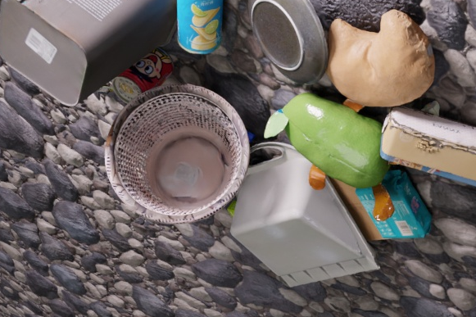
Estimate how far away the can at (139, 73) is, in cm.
127.5
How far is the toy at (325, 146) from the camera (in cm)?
118.3
